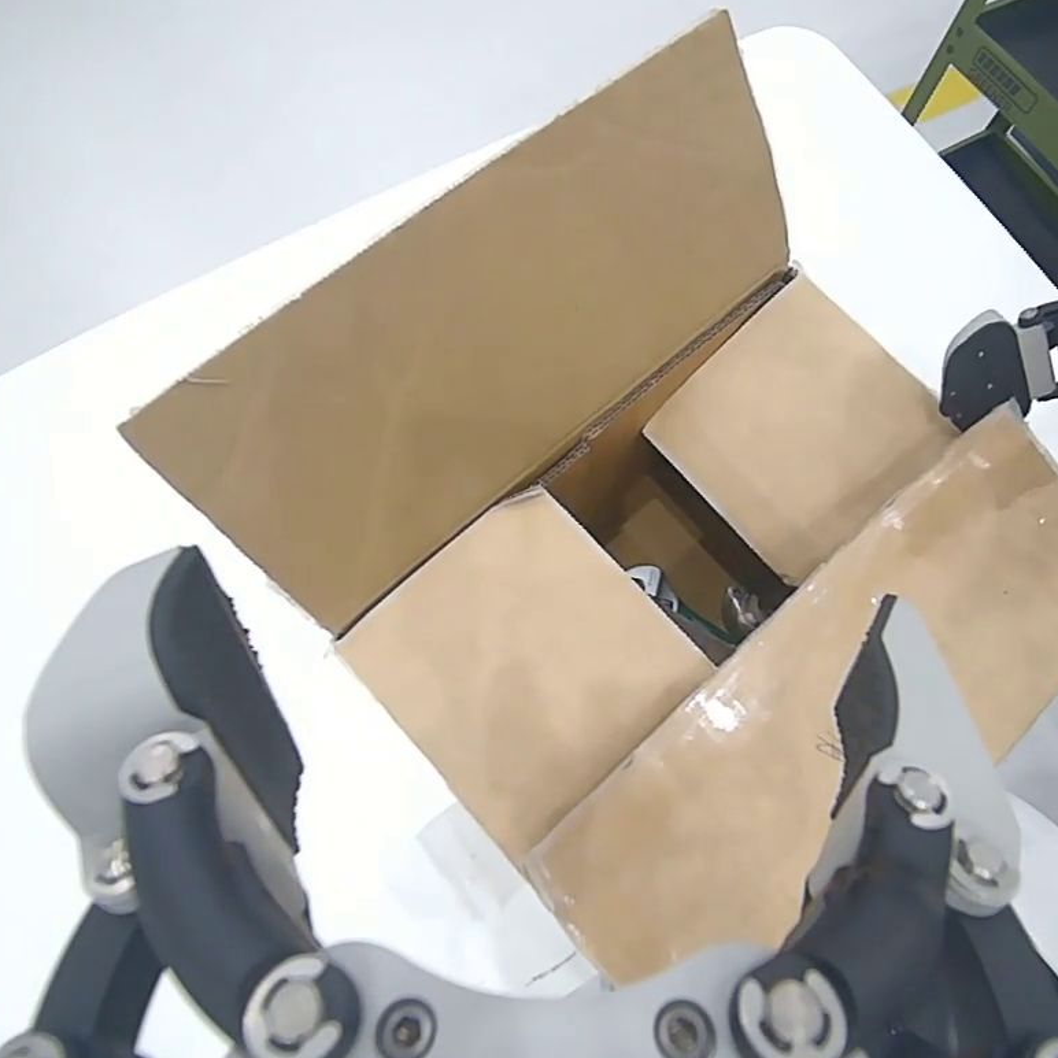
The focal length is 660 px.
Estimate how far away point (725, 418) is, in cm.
35.7
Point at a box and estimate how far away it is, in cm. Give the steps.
Position in the image: (579, 370)
Opposite edges: (396, 718), (890, 358)
Apparent size = √((890 - 396)² + (718 - 358)²) = 611 px
True size ≈ 30.8 cm
Distance = focal length · true size / apparent size = 660 · 30.8 / 611 = 33.3 cm
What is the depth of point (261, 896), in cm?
7.1
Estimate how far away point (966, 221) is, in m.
0.551
